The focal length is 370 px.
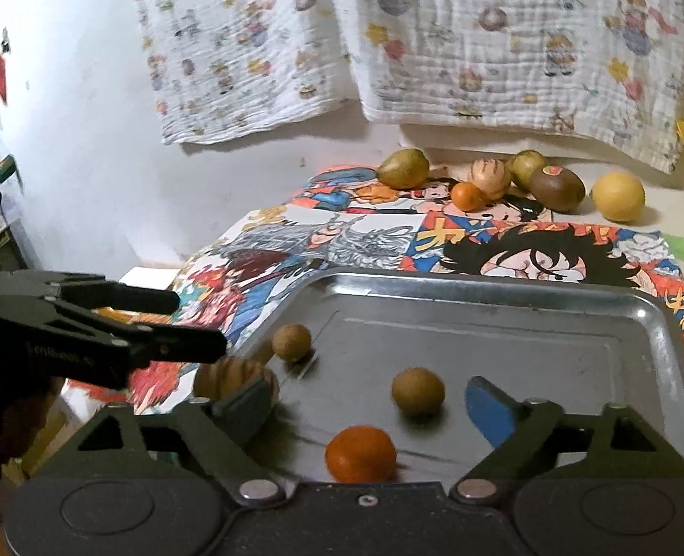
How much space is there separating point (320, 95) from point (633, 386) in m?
0.524

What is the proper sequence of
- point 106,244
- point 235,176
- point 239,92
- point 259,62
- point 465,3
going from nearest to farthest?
1. point 465,3
2. point 259,62
3. point 239,92
4. point 235,176
5. point 106,244

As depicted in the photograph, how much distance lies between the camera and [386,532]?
4.5cm

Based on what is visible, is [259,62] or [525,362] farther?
[259,62]

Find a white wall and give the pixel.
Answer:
(66,100)

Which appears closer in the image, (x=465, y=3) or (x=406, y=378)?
(x=406, y=378)

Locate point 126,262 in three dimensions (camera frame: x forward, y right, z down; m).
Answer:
(1.261, -0.831, -0.066)

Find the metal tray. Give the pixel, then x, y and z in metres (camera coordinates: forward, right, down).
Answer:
[672,348], at (0.158, 0.203, 0.042)

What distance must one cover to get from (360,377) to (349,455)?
0.082 meters

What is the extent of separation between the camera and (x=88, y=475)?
0.164ft

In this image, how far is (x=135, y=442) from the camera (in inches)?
2.54

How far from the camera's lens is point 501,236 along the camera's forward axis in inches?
13.55

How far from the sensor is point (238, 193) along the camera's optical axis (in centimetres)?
76.8

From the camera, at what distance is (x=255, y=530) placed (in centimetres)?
4.5

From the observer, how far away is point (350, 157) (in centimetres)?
59.4

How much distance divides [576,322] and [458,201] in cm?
21.7

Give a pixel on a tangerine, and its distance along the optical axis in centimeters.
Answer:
(362, 453), 15.7 centimeters

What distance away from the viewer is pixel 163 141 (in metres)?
0.752

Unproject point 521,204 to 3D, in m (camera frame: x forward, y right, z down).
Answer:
(0.395, 0.210, -0.089)

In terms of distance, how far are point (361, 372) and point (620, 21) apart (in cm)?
47.3
